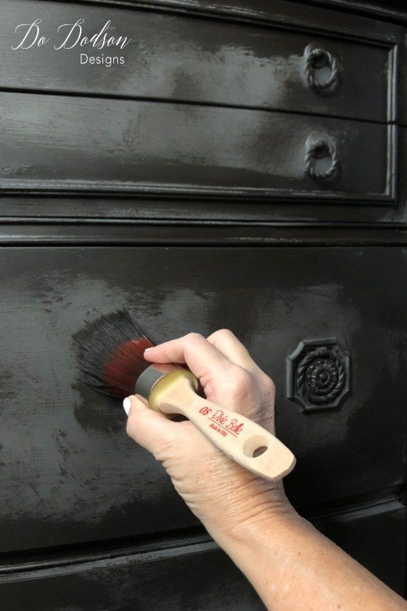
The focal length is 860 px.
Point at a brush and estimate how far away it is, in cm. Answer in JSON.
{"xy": [174, 393], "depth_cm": 63.0}
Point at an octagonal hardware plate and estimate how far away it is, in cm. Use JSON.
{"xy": [318, 375], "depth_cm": 80.0}
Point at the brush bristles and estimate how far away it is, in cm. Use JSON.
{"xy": [112, 354], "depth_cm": 70.7}
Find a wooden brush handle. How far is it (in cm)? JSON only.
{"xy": [230, 431], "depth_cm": 55.8}
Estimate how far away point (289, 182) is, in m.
0.777
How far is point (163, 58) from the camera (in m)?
0.721
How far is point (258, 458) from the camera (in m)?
0.539
